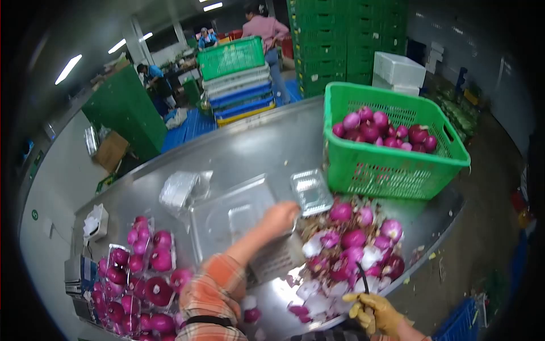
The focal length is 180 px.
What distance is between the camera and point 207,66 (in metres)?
1.17

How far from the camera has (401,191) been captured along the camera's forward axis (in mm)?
551

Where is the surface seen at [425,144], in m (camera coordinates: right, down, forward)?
(0.665, -0.128, 0.558)

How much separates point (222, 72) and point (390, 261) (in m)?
1.59

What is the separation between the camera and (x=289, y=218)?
16.06 inches

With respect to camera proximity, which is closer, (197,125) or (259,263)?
(259,263)

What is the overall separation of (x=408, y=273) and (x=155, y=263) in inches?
36.00

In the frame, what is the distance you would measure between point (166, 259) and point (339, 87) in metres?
0.99

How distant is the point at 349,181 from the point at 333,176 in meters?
0.06

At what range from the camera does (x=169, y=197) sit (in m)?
0.62

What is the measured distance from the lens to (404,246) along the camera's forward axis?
47.5 centimetres

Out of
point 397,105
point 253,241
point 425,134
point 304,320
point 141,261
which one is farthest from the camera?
point 397,105

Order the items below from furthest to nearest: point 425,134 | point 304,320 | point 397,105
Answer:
1. point 397,105
2. point 425,134
3. point 304,320

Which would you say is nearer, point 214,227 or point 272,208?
point 272,208

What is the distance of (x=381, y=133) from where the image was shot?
0.68 metres

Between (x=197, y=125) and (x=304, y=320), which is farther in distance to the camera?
(x=197, y=125)

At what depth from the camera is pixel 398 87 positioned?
60.79 inches

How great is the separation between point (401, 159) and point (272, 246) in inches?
19.12

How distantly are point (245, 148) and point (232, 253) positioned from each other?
66.2 centimetres

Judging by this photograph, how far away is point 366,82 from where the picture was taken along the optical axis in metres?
2.02

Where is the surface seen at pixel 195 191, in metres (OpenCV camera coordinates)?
(-0.350, 0.076, 0.698)

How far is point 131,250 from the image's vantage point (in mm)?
468

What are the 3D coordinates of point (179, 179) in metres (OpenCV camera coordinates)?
(-0.422, 0.027, 0.675)
